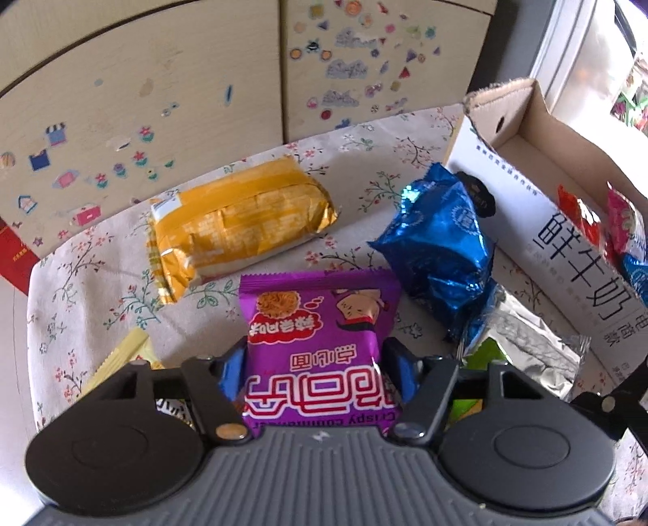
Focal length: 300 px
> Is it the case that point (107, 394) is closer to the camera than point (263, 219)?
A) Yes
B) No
A
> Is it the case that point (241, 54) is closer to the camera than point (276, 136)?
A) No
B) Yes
B
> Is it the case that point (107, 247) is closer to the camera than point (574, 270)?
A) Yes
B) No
B
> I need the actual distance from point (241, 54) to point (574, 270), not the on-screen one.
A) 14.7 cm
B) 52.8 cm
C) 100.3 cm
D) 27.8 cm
D
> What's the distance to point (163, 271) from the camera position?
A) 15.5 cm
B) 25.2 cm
A
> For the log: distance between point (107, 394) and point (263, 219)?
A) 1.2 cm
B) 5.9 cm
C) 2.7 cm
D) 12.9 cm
D
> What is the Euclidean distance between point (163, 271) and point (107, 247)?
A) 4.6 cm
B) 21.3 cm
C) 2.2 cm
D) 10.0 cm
D
